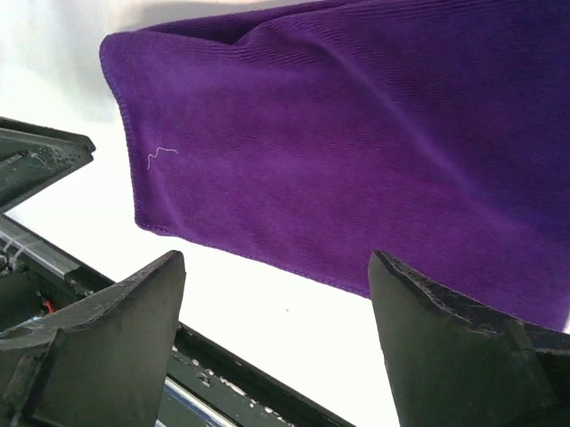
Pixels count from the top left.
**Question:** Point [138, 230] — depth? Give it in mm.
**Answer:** 339

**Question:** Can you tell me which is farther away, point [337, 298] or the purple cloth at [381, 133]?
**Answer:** point [337, 298]

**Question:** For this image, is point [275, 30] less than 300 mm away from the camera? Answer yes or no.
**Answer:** Yes.

